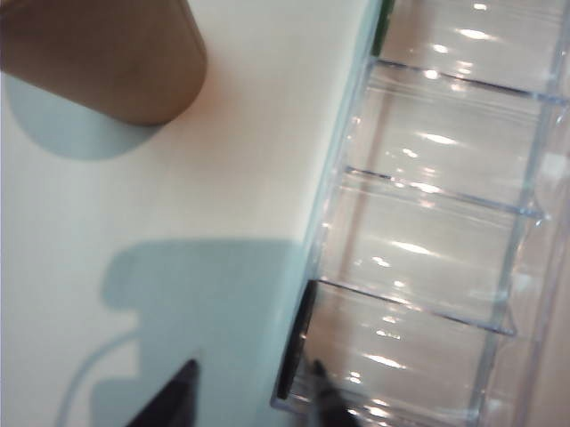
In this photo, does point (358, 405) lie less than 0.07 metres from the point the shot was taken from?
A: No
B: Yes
A
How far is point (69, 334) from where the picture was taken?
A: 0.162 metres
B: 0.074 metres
A
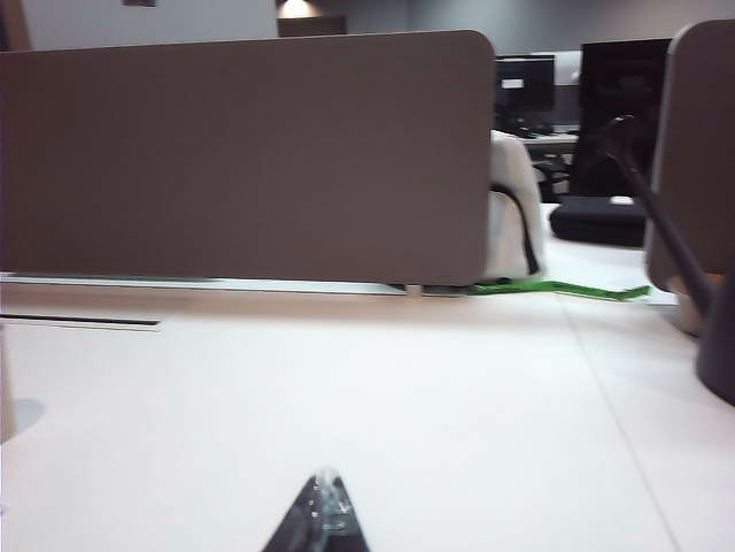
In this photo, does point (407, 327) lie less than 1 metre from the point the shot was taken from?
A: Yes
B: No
A
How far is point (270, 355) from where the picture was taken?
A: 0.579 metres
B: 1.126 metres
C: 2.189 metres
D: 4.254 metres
A
